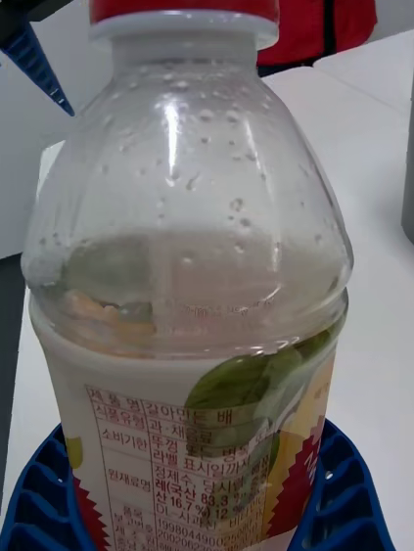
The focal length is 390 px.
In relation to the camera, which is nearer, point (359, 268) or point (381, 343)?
point (381, 343)

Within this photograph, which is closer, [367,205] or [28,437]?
[28,437]

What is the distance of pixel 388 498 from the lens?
23.7 cm

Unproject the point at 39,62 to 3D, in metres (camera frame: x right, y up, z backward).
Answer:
(-0.144, 0.184, -0.330)

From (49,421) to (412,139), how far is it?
0.401 meters

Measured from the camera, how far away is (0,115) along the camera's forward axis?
140.5cm

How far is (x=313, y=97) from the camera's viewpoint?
0.702 metres

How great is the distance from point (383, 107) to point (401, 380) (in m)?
0.497

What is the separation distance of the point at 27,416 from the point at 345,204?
16.20 inches

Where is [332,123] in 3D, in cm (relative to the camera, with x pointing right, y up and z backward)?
(19.7, 23.9, -62.2)

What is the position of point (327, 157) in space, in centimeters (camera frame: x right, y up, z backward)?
(16.9, 16.6, -55.4)

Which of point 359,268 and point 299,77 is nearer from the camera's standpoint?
point 359,268

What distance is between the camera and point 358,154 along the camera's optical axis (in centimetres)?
54.4

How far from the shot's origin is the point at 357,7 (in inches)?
44.39

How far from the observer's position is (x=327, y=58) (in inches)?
32.39

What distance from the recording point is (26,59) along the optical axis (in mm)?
327

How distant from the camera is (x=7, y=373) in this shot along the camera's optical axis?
1374 mm

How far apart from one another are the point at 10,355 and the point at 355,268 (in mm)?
1412

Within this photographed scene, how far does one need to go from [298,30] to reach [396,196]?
90.6 centimetres

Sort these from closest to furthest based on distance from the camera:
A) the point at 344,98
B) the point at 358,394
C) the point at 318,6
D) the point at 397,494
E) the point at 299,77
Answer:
the point at 397,494 < the point at 358,394 < the point at 344,98 < the point at 299,77 < the point at 318,6

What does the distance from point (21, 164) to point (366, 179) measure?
1.457m

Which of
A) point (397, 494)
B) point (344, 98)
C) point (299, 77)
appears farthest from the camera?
point (299, 77)

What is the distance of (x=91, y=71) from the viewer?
1.358 metres
